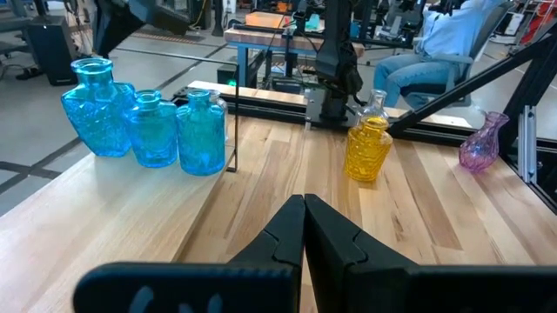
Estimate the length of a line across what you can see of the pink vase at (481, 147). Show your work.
True size ≈ 11.2 cm
Edges: (466, 167), (507, 116)
Size in the image = √((507 - 466)² + (167 - 116)²) = 65 px
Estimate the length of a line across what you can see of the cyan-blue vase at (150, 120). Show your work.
True size ≈ 10.6 cm
Edges: (150, 89), (151, 167)
Size in the image = √((151 - 150)² + (167 - 89)²) = 78 px
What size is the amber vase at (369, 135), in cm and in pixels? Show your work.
True size ≈ 16.7 cm
Edges: (364, 181), (375, 90)
Size in the image = √((375 - 364)² + (181 - 90)²) = 92 px
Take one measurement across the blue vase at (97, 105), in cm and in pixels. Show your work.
True size ≈ 13.3 cm
Edges: (94, 153), (100, 58)
Size in the image = √((100 - 94)² + (153 - 58)²) = 95 px
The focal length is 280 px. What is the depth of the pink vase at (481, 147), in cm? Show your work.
Depth = focal length · true size / size in the image = 280 · 11.2 / 65 = 48.2 cm
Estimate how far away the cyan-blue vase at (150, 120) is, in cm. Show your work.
Depth = focal length · true size / size in the image = 280 · 10.6 / 78 = 38.1 cm
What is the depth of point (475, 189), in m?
0.493
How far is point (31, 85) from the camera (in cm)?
282.7
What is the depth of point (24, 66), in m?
3.049
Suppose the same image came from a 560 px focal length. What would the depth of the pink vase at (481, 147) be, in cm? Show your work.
Depth = focal length · true size / size in the image = 560 · 11.2 / 65 = 96.5 cm
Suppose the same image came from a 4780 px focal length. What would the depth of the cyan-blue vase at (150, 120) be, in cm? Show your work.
Depth = focal length · true size / size in the image = 4780 · 10.6 / 78 = 649.6 cm
